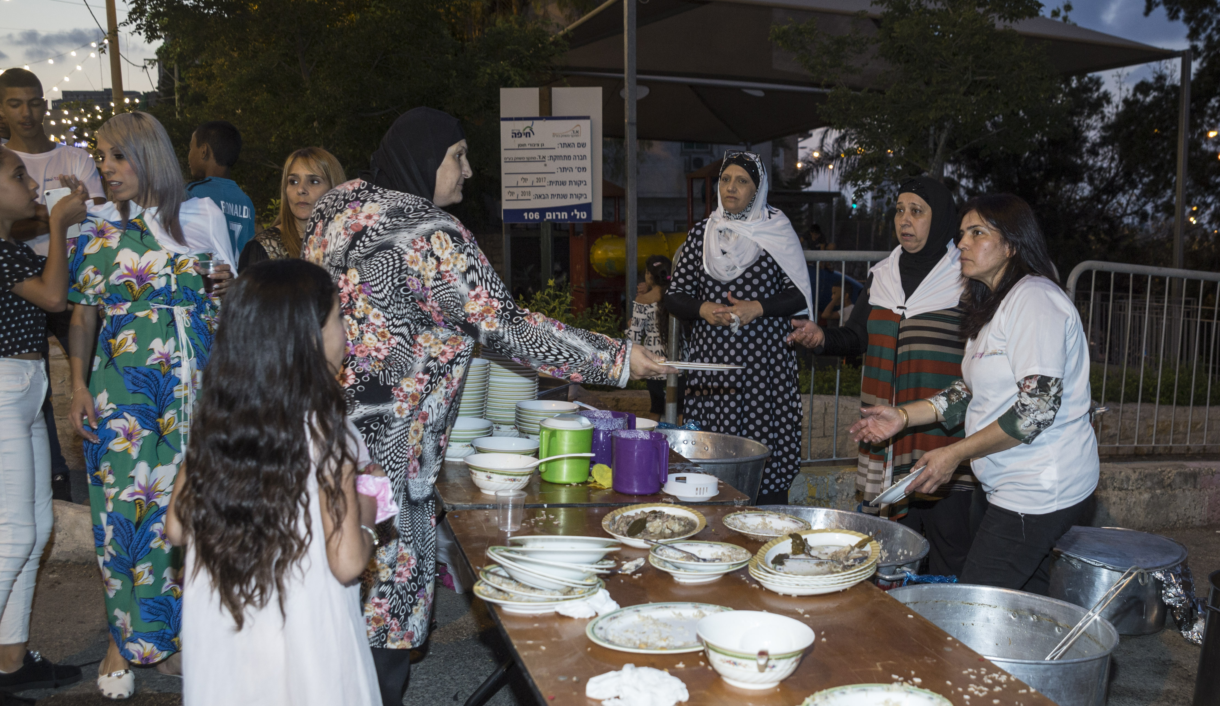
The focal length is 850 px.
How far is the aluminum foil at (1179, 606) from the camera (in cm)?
315.4
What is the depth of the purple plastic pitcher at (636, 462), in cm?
258.4
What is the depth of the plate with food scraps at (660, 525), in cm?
226.2
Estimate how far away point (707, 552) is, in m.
1.984
